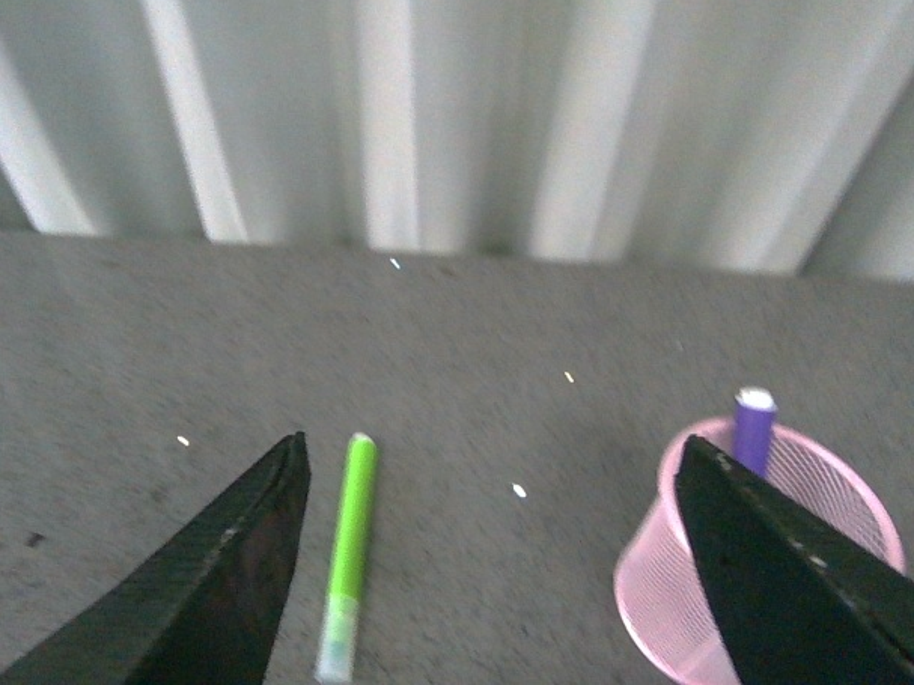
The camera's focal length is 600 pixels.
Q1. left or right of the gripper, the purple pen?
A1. Right

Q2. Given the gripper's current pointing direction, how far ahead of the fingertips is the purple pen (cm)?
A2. 12.4 centimetres

